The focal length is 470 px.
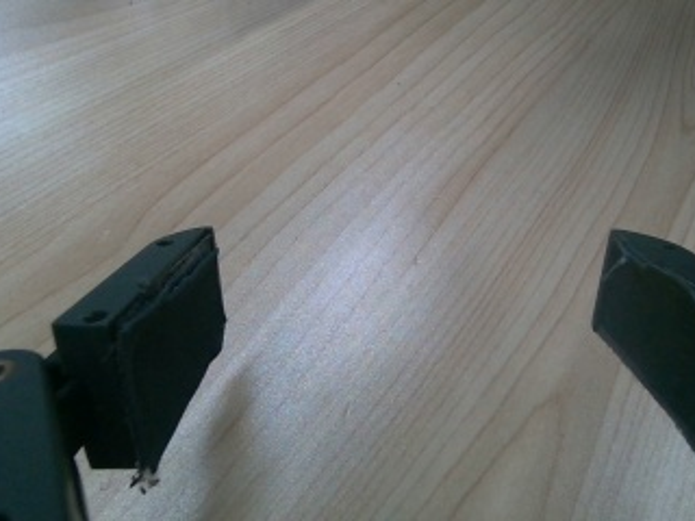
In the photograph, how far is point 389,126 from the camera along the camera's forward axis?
0.18m

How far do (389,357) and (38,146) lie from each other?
0.13 metres

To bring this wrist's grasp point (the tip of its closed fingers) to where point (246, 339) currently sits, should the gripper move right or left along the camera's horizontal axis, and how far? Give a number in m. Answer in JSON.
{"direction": "left", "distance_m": 0.045}

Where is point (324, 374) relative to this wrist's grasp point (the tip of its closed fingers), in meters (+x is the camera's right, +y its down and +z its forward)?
(-0.024, 0.028, 0.014)

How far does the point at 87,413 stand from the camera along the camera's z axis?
70 mm

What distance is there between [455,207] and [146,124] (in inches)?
4.34

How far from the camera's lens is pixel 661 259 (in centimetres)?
8.2

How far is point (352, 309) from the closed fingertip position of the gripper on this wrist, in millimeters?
31

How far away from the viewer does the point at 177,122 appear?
0.17m

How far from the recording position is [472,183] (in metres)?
0.16

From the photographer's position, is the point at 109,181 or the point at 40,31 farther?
the point at 40,31

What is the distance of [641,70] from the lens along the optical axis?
8.19 inches

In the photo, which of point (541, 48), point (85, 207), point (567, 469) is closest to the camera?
point (567, 469)

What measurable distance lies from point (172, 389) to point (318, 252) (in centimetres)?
7.1

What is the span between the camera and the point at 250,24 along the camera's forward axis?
20.4 cm

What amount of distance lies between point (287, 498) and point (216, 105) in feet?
0.44

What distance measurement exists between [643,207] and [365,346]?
0.378ft

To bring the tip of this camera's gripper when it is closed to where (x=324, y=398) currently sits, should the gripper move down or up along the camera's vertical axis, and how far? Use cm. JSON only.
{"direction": "down", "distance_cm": 3.3}

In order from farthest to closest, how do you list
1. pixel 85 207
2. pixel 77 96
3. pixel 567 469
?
pixel 77 96, pixel 85 207, pixel 567 469

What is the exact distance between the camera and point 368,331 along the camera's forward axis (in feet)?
0.43

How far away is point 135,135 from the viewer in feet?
0.54

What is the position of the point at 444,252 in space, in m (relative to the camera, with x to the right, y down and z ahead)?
(0.031, -0.002, 0.147)

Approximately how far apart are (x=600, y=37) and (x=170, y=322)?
0.24 metres

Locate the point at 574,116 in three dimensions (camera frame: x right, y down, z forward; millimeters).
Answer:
(93, -59, 187)

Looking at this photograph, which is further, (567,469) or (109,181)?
(109,181)

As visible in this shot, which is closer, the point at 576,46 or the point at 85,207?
the point at 85,207

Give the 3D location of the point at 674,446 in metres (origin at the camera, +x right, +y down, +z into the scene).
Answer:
(0.087, 0.049, 0.118)
